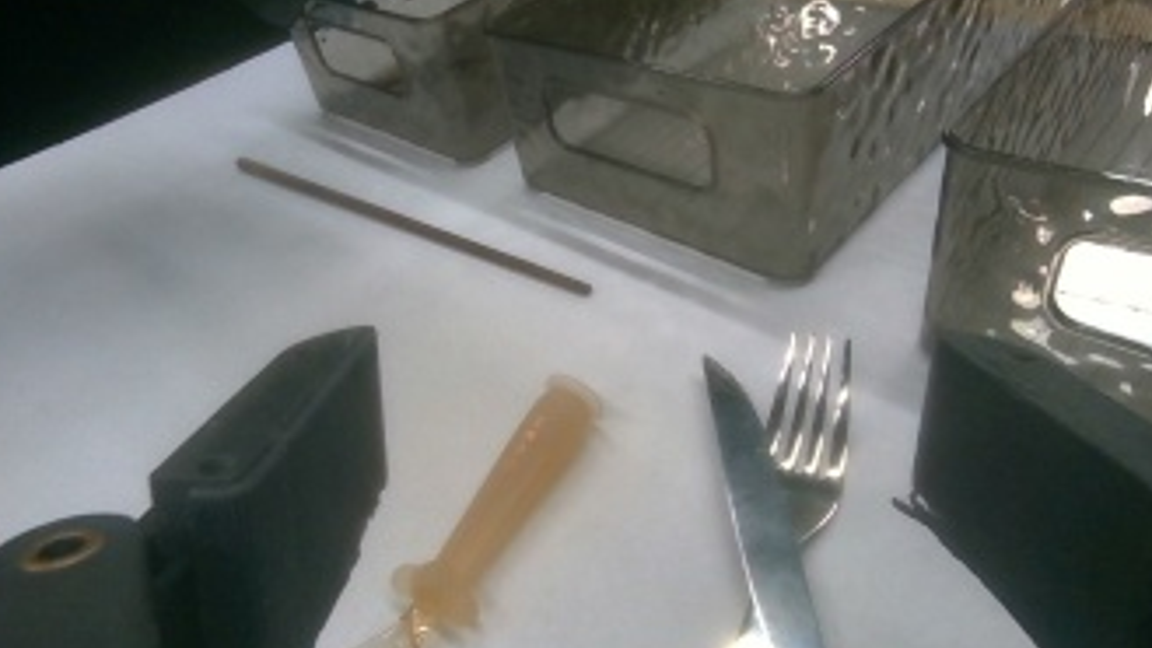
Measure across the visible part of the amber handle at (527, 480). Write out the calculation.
True size ~ 8.3 cm
Endpoints: (424, 611), (594, 397)
Size in pixels = sqrt((594 - 424)**2 + (611 - 397)**2) = 273 px
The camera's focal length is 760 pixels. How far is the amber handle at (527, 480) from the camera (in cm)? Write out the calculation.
Depth = focal length * true size / size in pixels = 760 * 8.3 / 273 = 23.1 cm
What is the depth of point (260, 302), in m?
0.327
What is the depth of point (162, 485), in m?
0.064
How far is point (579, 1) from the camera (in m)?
0.349
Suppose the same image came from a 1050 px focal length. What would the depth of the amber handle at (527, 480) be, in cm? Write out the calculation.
Depth = focal length * true size / size in pixels = 1050 * 8.3 / 273 = 31.9 cm
